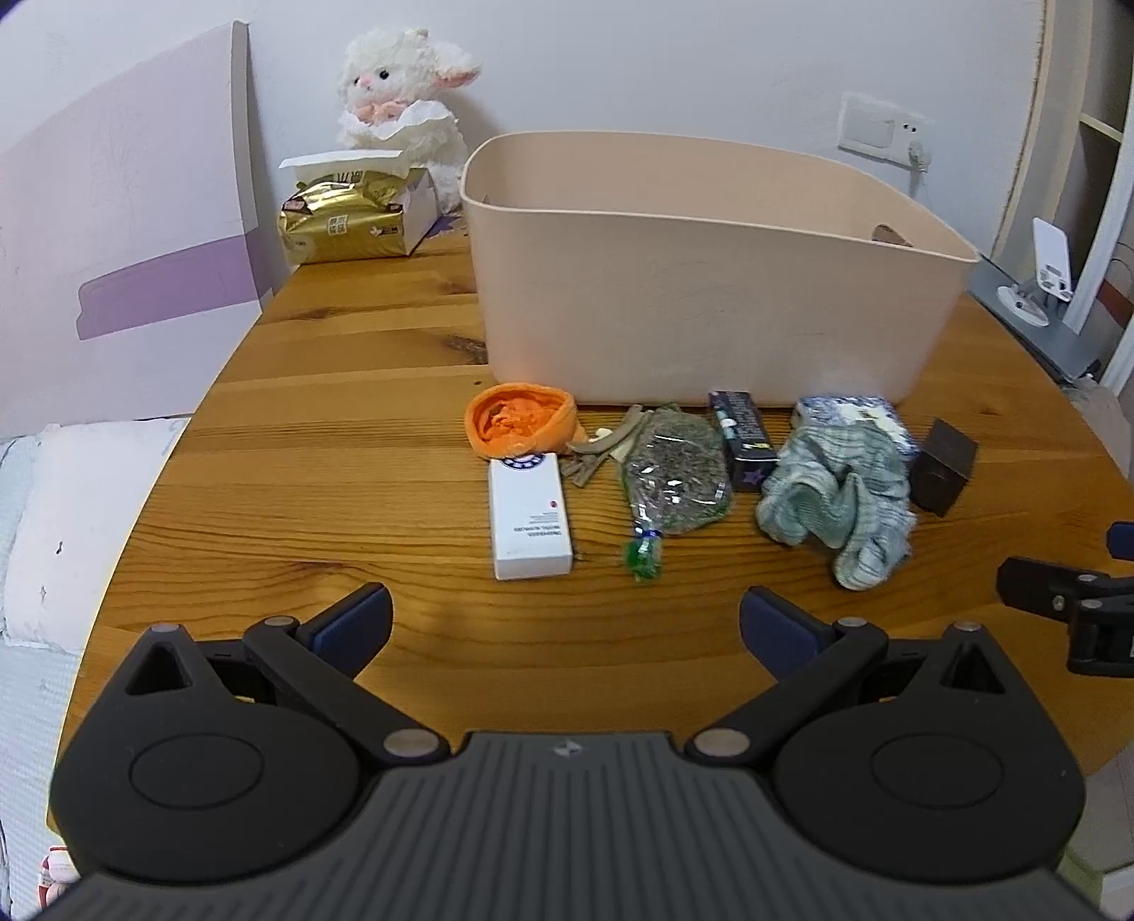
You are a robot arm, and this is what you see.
**Question:** To put the orange cloth at (509, 420) at the beige bin at (643, 266), which way in the frame must it move? Answer with up or down.
**Answer:** up

**Question:** Check this for me: is the orange cloth at (509, 420) narrower than 4 in? (yes/no)
**Answer:** yes

**Question:** is the orange cloth at (509, 420) left or right of the dark small box at (750, 455) in this picture?
**Answer:** left

**Question:** In the frame, which way do you look from the dark small box at (750, 455) to find the beige bin at (643, 266): down or up?
**Answer:** up

**Question:** For moving the white box at (525, 490) to the beige bin at (643, 266), state the direction in the image: up or down.
**Answer:** up

**Question:** Seen in the photo, is the dark small box at (750, 455) positioned left or right of the white box at (525, 490)?
**Answer:** right

**Question:** Does the white box at (525, 490) have a width above 3 in? (yes/no)
**Answer:** no

